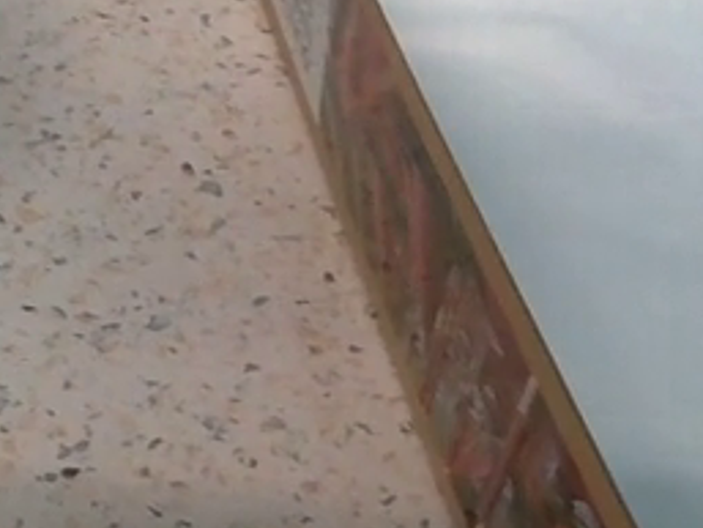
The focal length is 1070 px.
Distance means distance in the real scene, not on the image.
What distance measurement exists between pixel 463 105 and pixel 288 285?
0.05 metres

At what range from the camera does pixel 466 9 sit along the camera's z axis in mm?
209

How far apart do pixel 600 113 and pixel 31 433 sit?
0.387 ft

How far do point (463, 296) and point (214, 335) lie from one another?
0.06 metres

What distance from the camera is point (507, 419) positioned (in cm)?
15.0

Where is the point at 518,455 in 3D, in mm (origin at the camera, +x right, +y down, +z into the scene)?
(23, 26, 147)

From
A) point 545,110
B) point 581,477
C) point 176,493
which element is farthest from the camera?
point 545,110

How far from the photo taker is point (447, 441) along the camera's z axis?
176mm

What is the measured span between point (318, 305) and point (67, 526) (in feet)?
0.21

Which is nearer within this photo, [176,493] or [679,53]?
[176,493]

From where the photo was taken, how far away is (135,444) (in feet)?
0.59

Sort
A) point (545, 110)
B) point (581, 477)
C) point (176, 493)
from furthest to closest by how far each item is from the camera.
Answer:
1. point (545, 110)
2. point (176, 493)
3. point (581, 477)

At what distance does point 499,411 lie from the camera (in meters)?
0.15

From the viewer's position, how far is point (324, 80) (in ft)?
0.70

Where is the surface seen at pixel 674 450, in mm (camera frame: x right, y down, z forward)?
(47, 27, 159)

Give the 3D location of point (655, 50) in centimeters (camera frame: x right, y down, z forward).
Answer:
(5.9, -4.2, 21.5)

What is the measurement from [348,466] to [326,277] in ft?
0.14

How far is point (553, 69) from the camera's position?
20.7cm

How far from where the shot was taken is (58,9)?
24.8cm

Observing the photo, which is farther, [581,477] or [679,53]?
[679,53]

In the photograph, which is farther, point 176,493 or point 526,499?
point 176,493

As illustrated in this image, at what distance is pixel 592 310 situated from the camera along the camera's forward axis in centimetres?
17.5
